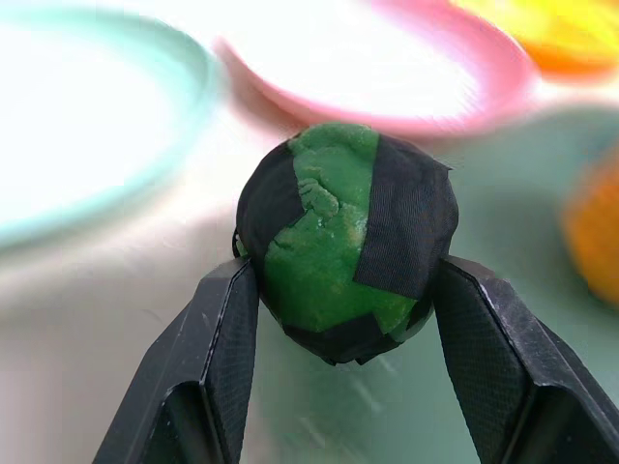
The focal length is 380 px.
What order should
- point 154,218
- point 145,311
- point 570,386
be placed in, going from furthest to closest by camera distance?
point 154,218, point 145,311, point 570,386

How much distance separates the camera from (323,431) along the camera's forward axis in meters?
0.11

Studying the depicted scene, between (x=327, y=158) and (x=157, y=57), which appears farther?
(x=157, y=57)

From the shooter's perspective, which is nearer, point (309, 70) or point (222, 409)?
point (222, 409)

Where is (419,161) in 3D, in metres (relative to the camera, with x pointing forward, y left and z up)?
(0.094, -0.027, 0.018)

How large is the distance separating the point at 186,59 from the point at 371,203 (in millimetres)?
190

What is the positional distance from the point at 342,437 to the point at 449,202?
0.235 ft

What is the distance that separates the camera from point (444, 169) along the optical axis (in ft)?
0.32

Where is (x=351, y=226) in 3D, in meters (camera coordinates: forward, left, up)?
(0.084, -0.009, 0.001)

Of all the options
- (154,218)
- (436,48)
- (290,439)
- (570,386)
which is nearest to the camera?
(570,386)

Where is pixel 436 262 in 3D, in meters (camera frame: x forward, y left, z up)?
(0.092, -0.031, -0.007)

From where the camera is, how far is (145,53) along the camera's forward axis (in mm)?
232

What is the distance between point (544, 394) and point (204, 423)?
55mm

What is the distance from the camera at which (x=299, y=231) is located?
0.285ft

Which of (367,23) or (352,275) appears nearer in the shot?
(352,275)

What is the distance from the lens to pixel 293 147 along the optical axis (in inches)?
3.91

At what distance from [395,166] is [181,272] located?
0.305ft

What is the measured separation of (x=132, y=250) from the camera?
149mm

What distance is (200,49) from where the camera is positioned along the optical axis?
21.7cm

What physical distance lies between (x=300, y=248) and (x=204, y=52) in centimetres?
17.7

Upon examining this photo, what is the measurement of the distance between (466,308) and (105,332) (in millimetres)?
112

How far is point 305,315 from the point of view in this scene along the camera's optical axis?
0.283 ft

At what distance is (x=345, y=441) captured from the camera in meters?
0.11
